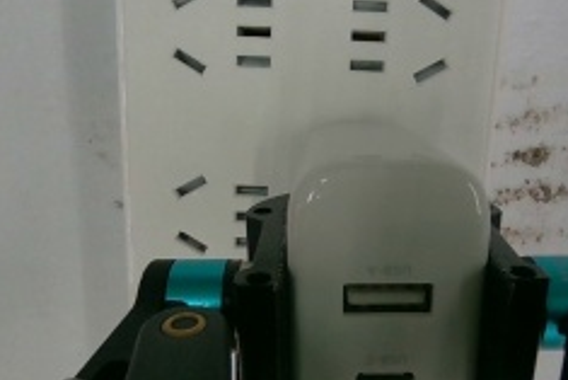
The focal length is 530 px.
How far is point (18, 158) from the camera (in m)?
0.15
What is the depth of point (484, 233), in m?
0.08
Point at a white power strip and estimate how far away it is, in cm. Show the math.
Location: (305, 20)
Endpoints: (124, 94), (491, 94)
Apparent size = 491 - 124 = 367 px
Real size ≈ 8.3 cm
Depth = focal length * real size / apparent size = 530 * 8.3 / 367 = 12.0 cm
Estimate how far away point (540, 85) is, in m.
0.14
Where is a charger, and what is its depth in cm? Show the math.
Location: (387, 226)
Endpoints: (294, 289), (479, 300)
Apparent size = sqrt((479 - 294)^2 + (300 - 289)^2) = 185 px
Real size ≈ 2.9 cm
Depth = focal length * real size / apparent size = 530 * 2.9 / 185 = 8.3 cm
